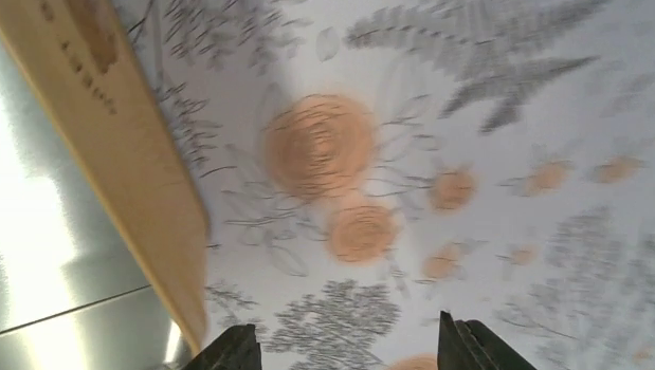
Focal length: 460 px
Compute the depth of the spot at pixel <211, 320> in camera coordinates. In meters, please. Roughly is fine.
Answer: 0.18 meters
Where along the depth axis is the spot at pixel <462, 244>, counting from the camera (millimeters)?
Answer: 192 millimeters
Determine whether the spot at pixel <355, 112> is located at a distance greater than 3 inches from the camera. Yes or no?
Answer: yes
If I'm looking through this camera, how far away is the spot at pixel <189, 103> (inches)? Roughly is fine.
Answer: 5 inches
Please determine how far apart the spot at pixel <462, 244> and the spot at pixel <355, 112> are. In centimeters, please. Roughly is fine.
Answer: 8 centimeters
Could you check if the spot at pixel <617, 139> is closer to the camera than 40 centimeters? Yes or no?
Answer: yes
